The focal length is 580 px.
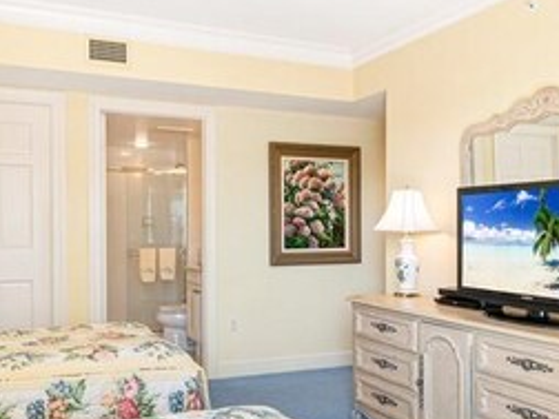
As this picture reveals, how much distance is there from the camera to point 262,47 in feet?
14.7

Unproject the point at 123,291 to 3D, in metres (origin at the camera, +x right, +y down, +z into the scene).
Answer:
(-1.70, 0.91, 6.30)

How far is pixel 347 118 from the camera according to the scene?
543 centimetres

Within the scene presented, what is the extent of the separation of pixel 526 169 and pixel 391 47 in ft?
5.27

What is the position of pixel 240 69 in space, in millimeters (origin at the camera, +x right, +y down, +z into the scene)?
(-289, -1030, 4430)

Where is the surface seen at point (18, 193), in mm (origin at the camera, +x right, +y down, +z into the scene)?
(-1881, -100, 4236)

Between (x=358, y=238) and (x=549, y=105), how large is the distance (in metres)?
2.59

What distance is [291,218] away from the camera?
16.9 ft

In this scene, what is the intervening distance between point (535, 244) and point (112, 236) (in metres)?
4.61

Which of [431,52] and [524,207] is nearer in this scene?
[524,207]

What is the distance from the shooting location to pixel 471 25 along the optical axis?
3.61 m

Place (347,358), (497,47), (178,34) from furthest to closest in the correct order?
1. (347,358)
2. (178,34)
3. (497,47)

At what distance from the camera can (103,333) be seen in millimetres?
3319

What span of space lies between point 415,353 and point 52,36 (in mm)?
3004

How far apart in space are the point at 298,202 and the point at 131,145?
2165 millimetres

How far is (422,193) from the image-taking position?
4.02 metres

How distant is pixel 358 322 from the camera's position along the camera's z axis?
363 cm

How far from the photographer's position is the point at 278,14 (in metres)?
3.95

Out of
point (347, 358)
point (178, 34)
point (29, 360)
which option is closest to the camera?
point (29, 360)

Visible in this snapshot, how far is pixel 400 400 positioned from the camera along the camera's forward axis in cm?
324

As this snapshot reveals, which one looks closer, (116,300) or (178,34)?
(178,34)

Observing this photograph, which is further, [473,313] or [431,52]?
[431,52]

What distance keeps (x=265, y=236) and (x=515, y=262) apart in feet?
8.35
